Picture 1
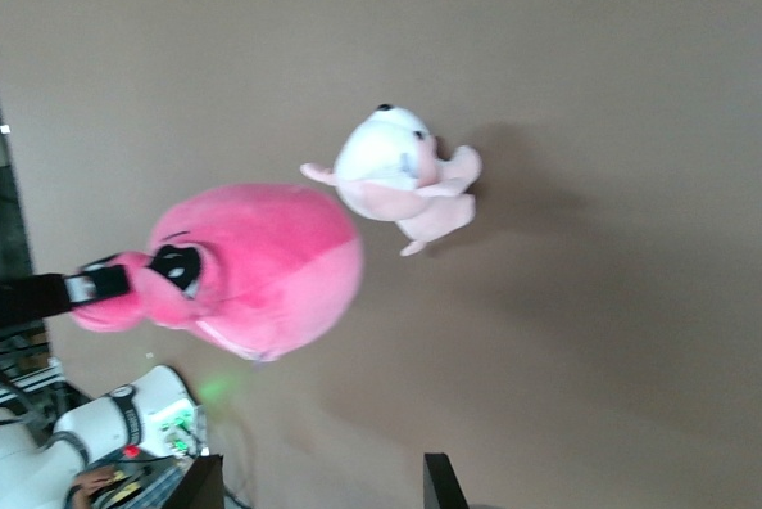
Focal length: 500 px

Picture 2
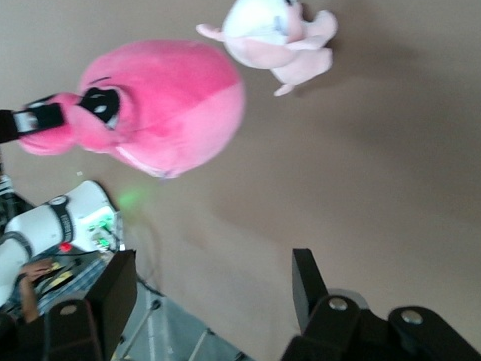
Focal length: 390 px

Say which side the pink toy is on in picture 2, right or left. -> left
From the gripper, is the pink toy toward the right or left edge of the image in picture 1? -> left
